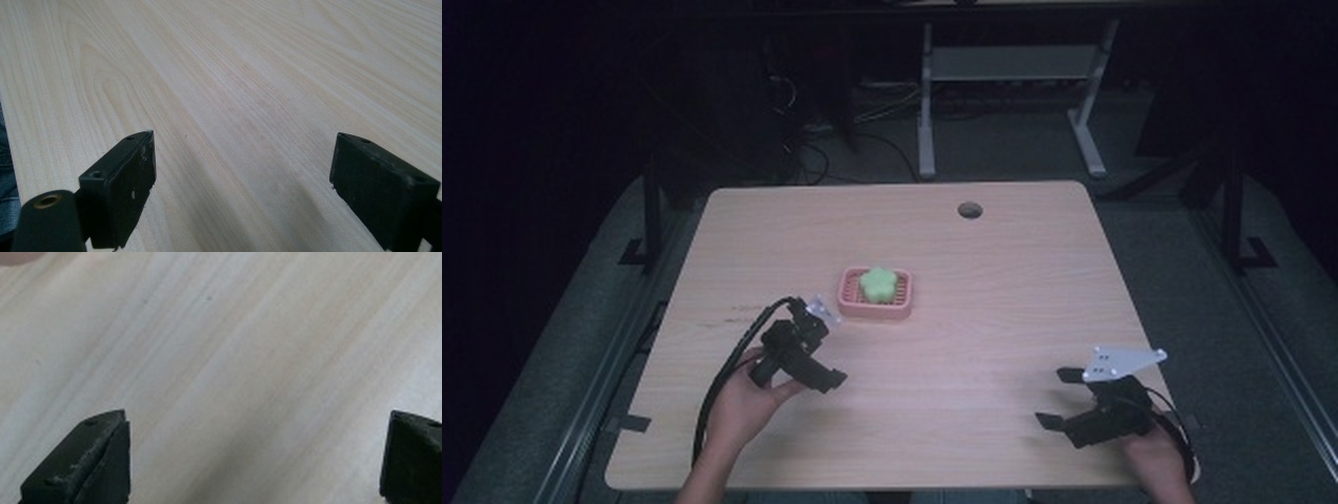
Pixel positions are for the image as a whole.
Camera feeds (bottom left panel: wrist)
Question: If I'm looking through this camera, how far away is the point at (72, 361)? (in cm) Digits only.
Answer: 15.4

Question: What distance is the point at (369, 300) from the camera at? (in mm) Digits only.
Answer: 162

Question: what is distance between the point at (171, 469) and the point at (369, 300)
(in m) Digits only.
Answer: 0.103

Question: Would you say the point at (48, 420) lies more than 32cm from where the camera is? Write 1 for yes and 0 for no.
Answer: 0

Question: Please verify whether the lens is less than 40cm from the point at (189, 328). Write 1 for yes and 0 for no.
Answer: 1

